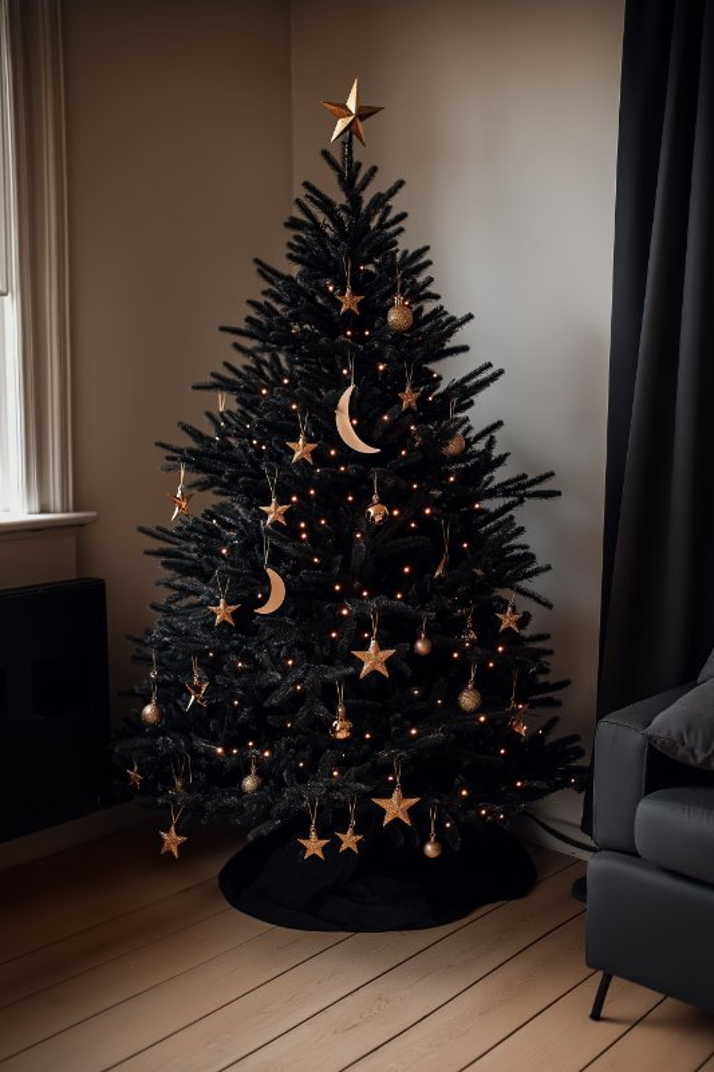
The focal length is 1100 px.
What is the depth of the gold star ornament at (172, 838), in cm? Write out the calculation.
Opposite edges: (174, 822), (174, 859)
Actual size ≈ 8.7 cm
Size in pixels = 859 - 822 = 37 px
Depth = focal length × actual size / size in pixels = 1100 × 8.7 / 37 = 258.6 cm
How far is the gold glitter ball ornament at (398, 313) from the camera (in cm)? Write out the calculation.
Opposite edges: (400, 293), (400, 332)
Actual size ≈ 8.1 cm
Size in pixels = 332 - 293 = 39 px
Depth = focal length × actual size / size in pixels = 1100 × 8.1 / 39 = 228.5 cm
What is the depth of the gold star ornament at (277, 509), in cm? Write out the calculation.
Opposite edges: (259, 508), (290, 508)
Actual size ≈ 6.5 cm
Size in pixels = 290 - 259 = 31 px
Depth = focal length × actual size / size in pixels = 1100 × 6.5 / 31 = 230.6 cm
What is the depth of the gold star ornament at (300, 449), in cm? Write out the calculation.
Opposite edges: (287, 445), (317, 445)
Actual size ≈ 6.3 cm
Size in pixels = 317 - 287 = 30 px
Depth = focal length × actual size / size in pixels = 1100 × 6.3 / 30 = 231.0 cm
